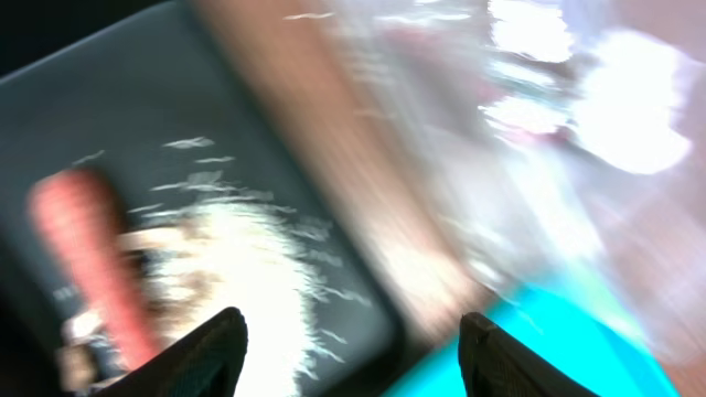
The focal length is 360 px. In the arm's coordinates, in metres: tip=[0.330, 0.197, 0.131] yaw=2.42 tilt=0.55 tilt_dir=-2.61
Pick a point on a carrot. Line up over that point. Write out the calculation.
Carrot: pixel (72, 203)
Spot straight below the gripper: (313, 265)
Gap right in the picture ≈ -0.134 m
Gap up in the picture ≈ 0.036 m
Picture right, in the arm's axes = (cos(yaw), sin(yaw)) = (cos(2.42), sin(2.42)) = (-0.751, 0.661)
Picture up, in the arm's axes = (-sin(yaw), cos(yaw)) = (-0.661, -0.751)
Move = gap right * picture right + gap up * picture up = -0.134 * (-0.751, 0.661) + 0.036 * (-0.661, -0.751) = (0.077, -0.116) m
Goal = tip + move = (0.330, 0.197) + (0.077, -0.116) = (0.407, 0.081) m
Distance to move = sqrt(0.077^2 + (-0.116)^2) = 0.139 m
Lined up to begin with (within 0.02 m)? 0.139 >= 0.02, so no
